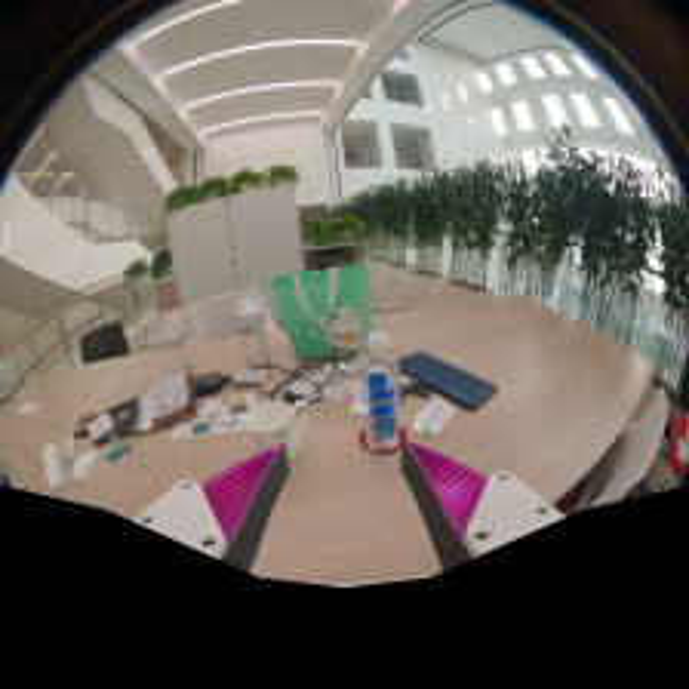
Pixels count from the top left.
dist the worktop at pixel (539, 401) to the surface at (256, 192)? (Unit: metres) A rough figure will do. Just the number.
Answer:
3.1
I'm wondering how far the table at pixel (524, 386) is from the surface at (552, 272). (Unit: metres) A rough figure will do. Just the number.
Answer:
2.1
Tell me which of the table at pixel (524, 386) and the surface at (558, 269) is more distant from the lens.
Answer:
surface at (558, 269)
